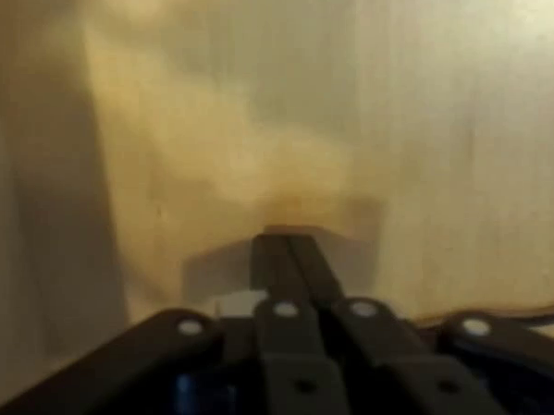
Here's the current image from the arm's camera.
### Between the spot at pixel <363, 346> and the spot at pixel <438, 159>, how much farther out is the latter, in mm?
54 millimetres

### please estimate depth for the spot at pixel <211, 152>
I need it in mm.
166 millimetres

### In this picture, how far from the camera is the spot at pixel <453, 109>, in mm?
168 millimetres

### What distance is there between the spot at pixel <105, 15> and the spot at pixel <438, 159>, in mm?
86 millimetres

